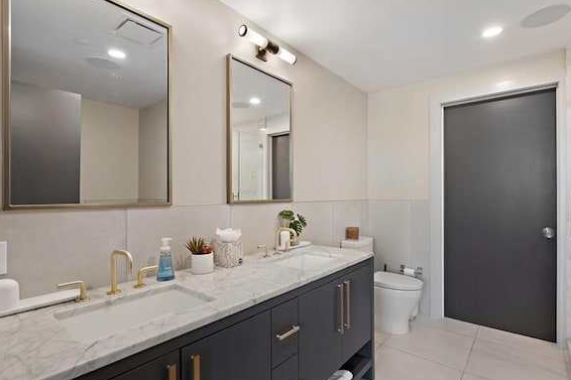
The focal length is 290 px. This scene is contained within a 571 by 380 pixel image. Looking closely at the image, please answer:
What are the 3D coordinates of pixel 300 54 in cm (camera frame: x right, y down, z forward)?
(13, -113, 242)

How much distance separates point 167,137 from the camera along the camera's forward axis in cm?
152

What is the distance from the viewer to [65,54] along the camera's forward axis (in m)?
1.24

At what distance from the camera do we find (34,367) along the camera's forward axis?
691 millimetres

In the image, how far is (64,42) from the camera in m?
1.24

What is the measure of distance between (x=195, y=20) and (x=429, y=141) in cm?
236

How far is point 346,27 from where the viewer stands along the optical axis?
6.71 feet

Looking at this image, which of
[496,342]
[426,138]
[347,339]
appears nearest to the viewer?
[347,339]

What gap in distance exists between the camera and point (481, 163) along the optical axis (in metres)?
2.67

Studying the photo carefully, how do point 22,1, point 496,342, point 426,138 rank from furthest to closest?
point 426,138, point 496,342, point 22,1

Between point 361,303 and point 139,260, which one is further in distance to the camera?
point 361,303

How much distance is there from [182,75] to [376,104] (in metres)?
2.36

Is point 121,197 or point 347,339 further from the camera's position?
point 347,339

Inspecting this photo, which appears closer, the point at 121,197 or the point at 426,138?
the point at 121,197

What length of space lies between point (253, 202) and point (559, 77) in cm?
265

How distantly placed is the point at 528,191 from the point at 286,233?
2166mm

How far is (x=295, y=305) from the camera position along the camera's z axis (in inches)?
52.5

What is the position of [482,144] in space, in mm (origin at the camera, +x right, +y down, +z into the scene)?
(1862, -430, 2671)

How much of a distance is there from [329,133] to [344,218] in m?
0.85

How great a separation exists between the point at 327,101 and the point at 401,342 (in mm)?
2229

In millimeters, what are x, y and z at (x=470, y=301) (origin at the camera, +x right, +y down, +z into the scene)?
(1779, 1068, 2708)

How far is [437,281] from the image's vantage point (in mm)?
2823

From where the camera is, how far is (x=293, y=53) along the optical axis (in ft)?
7.76
